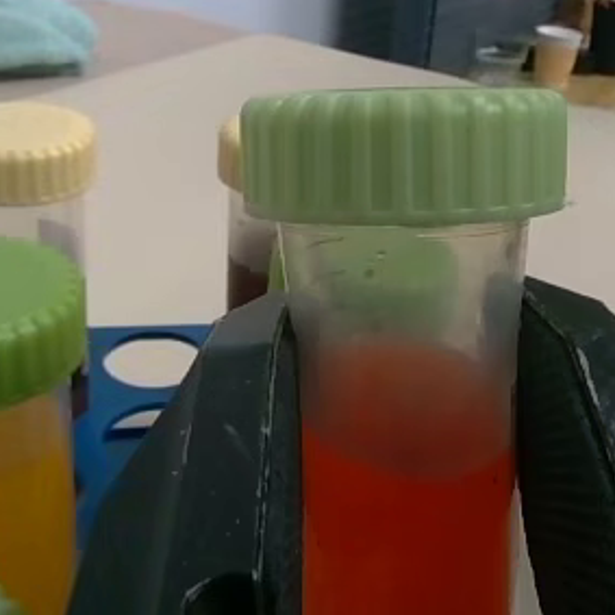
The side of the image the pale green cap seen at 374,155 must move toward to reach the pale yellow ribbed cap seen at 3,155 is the left.
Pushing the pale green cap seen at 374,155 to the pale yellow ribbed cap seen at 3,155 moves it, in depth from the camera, farther
